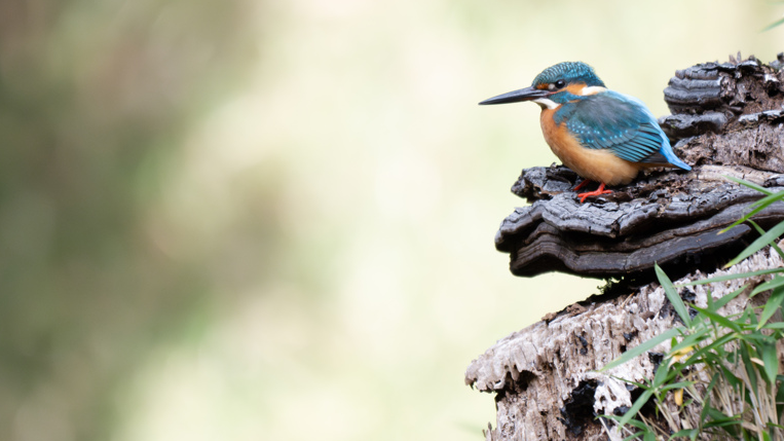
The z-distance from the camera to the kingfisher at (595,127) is 72 cm.
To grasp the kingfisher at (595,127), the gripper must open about 6 cm.
